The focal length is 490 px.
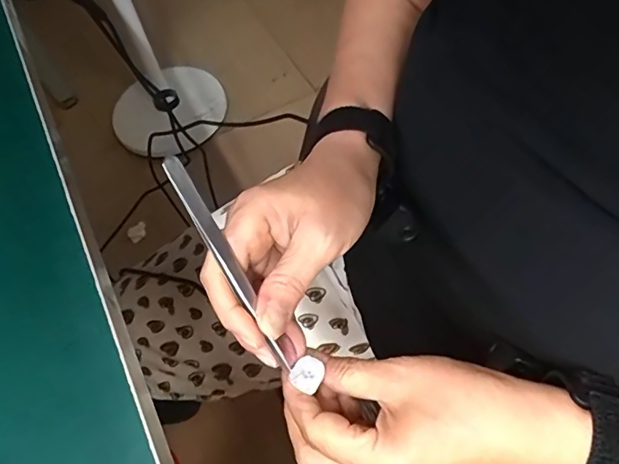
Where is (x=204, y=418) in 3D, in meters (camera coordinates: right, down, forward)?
(-0.181, 0.321, 0.845)

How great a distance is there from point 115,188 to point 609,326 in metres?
0.968

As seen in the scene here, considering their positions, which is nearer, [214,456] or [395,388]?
[395,388]

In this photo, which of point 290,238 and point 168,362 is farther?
point 168,362

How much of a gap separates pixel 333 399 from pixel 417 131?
17.1 centimetres

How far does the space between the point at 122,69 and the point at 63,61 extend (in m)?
0.247

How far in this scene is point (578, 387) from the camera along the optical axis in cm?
24.6

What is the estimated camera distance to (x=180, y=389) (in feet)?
1.762

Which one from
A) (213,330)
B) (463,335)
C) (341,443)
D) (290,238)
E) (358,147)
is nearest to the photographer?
(341,443)

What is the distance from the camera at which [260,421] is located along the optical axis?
83.5cm

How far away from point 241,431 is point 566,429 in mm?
685

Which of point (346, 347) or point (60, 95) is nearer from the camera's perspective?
point (346, 347)

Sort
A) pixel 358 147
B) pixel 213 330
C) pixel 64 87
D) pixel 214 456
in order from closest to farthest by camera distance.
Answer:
pixel 358 147
pixel 213 330
pixel 214 456
pixel 64 87

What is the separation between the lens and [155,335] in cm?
50.7

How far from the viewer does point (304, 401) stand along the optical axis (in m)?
0.262

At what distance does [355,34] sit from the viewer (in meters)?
0.363

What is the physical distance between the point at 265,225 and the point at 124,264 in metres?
0.853

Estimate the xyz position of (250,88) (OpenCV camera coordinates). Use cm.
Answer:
(-14.8, -35.5, 121.5)

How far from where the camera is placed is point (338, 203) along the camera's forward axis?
266 millimetres

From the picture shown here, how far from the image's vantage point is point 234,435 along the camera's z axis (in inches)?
32.30

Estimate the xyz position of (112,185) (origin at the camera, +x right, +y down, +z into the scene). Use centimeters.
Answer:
(-41.7, -9.8, 102.9)

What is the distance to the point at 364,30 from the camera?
1.183ft

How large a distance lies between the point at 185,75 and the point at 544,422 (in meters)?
1.105
